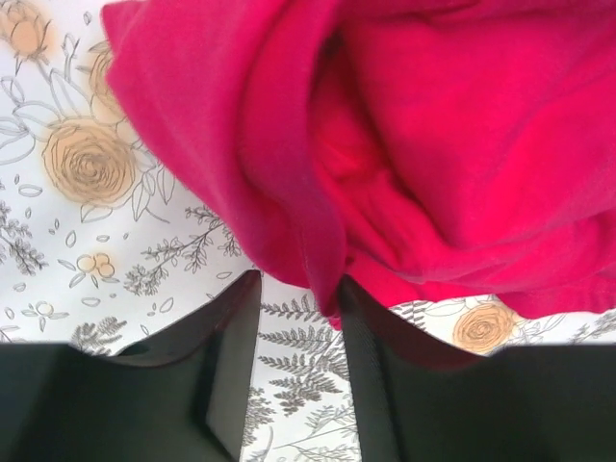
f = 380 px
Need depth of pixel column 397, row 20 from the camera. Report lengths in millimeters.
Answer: 88 millimeters
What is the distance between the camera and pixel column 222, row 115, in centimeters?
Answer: 8.7 centimeters
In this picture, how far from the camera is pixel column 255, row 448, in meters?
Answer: 0.257 meters
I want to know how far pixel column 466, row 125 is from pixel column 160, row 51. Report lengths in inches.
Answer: 3.2 inches
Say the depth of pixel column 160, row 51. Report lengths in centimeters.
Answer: 9.0 centimeters
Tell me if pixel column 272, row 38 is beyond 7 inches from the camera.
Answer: no
